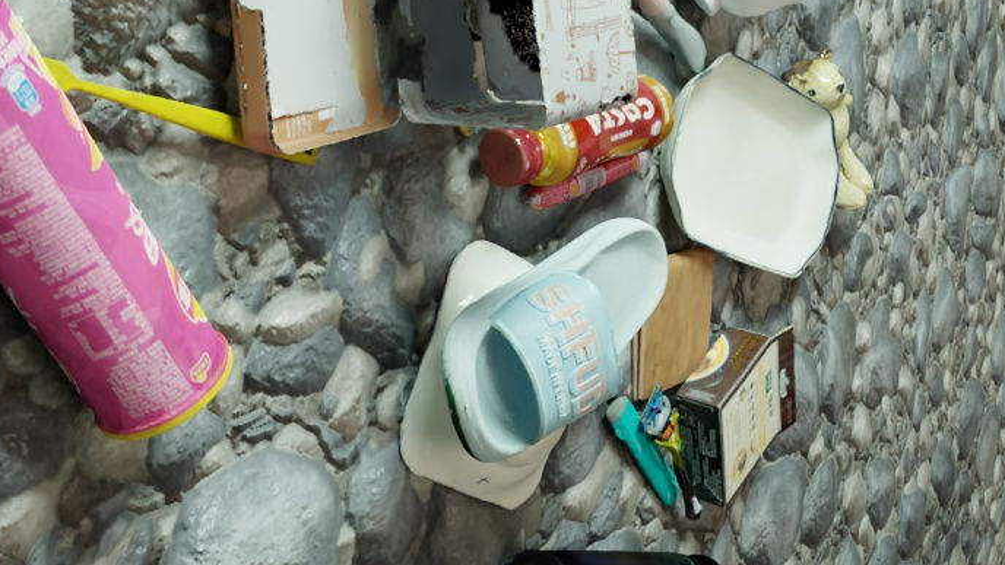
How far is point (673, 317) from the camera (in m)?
1.086
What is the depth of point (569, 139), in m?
0.909
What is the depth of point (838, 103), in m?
1.235
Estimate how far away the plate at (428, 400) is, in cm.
91.3
